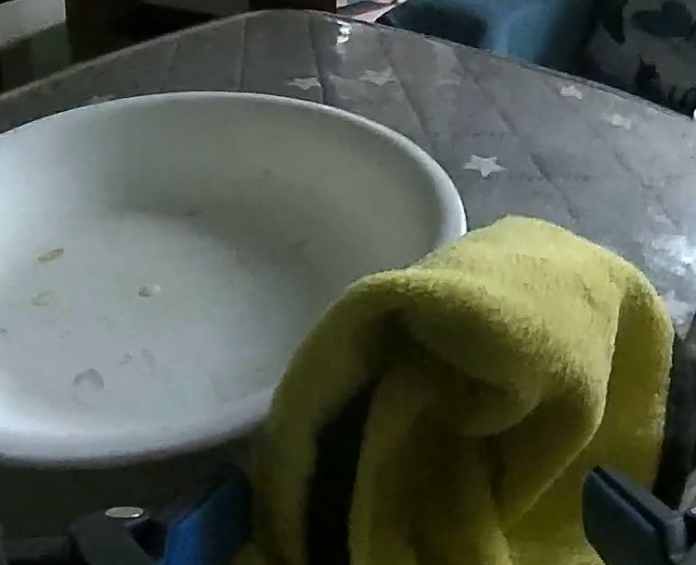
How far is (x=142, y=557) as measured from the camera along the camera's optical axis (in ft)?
0.255

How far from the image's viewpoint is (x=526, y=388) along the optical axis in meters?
0.116

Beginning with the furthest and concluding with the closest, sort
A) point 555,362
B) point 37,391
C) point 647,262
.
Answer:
point 647,262 → point 37,391 → point 555,362

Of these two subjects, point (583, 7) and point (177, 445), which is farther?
point (583, 7)

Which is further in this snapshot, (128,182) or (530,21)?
(530,21)

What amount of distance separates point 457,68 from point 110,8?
247.8 centimetres

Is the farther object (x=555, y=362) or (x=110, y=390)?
(x=110, y=390)

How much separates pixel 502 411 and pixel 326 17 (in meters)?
0.551

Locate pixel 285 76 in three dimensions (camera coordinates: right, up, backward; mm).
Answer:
(-45, 142, -464)

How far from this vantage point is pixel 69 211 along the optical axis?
0.984ft

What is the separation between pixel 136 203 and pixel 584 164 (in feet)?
0.782

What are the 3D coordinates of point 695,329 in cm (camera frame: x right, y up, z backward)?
(13.4, -1.8, -24.3)

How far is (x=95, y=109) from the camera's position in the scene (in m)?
0.312

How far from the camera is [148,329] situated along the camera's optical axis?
239 millimetres

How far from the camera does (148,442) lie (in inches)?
5.88

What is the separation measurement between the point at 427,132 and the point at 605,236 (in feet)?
0.425

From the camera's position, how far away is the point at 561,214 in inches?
12.62

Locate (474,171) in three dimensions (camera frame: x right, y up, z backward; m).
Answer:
(0.065, 0.058, -0.355)

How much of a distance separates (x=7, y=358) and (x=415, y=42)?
1.405 feet

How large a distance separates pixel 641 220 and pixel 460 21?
918mm

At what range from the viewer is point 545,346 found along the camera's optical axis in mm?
116

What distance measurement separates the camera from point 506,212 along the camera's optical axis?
0.319 metres

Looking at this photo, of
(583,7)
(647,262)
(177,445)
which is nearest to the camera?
(177,445)
